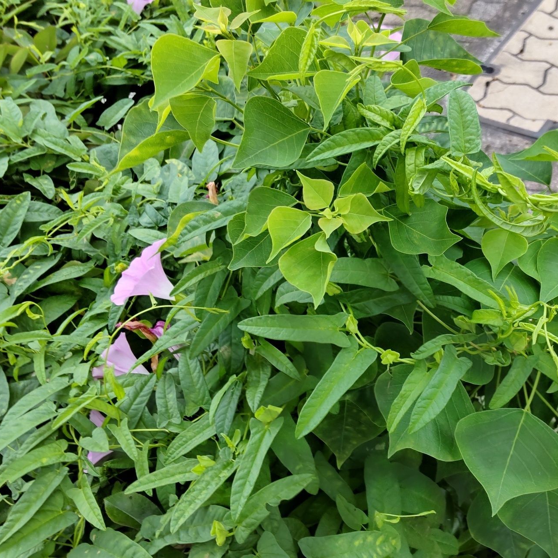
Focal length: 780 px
(1) how far is it the pink morning glory flower near <143, 277> to the green leaf near <511, 453>
(Unit: centimeters) Format: JSON
Solution: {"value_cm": 24.7}
(2) how big is the pink morning glory flower near <143, 277> lengthwise
(Unit: centimeters) Format: JSON
Solution: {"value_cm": 5.1}
